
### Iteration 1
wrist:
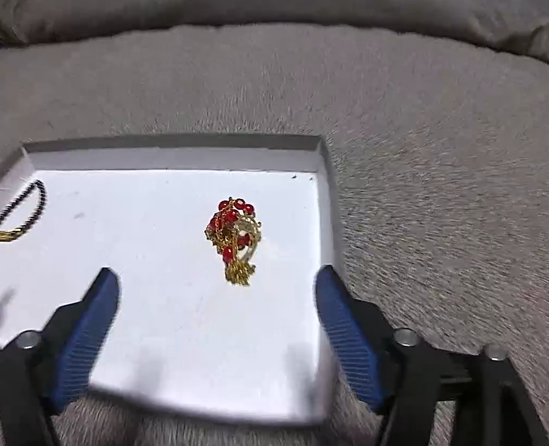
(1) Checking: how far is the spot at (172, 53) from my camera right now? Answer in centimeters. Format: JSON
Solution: {"answer_cm": 46.0}

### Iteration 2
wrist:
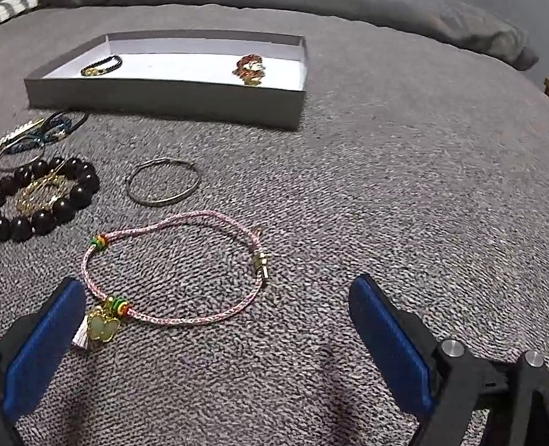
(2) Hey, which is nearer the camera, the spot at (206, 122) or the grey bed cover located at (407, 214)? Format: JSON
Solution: {"answer": "grey bed cover located at (407, 214)"}
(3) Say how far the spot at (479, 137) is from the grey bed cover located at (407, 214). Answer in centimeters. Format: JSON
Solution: {"answer_cm": 19.9}
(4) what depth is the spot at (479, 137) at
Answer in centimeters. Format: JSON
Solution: {"answer_cm": 30.6}
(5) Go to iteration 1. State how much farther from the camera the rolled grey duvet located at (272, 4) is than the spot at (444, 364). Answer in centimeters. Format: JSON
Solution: {"answer_cm": 44.3}
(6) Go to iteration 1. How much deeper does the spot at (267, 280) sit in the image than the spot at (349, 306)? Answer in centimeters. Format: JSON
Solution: {"answer_cm": 10.6}
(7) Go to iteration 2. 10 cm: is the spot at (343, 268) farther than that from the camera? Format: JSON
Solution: {"answer": true}
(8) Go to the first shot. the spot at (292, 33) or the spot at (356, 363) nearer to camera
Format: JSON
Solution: {"answer": "spot at (356, 363)"}
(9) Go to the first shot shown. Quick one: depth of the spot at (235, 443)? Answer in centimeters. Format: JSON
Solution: {"answer_cm": 13.9}
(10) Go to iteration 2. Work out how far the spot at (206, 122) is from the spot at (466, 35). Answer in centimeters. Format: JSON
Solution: {"answer_cm": 80.9}
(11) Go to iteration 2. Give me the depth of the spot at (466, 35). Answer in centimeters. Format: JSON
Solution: {"answer_cm": 66.8}
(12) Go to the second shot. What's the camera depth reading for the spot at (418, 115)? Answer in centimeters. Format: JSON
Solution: {"answer_cm": 32.6}
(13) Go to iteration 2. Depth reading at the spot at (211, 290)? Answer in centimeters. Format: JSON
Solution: {"answer_cm": 14.8}
